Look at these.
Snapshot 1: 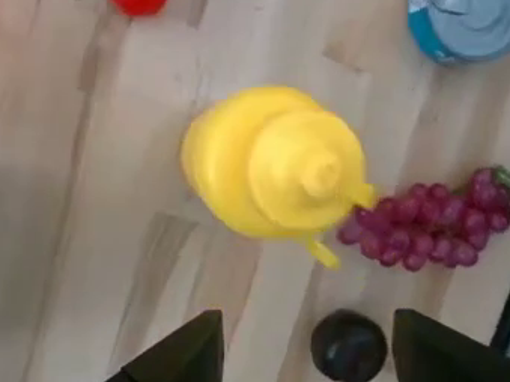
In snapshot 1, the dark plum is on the right.
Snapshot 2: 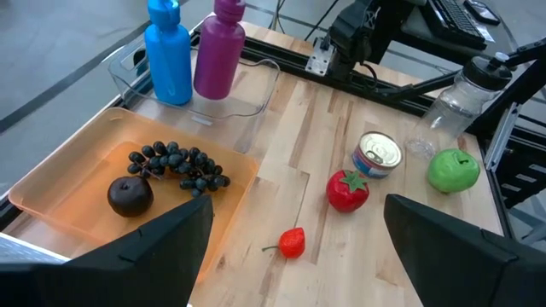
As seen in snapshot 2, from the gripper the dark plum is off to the left.
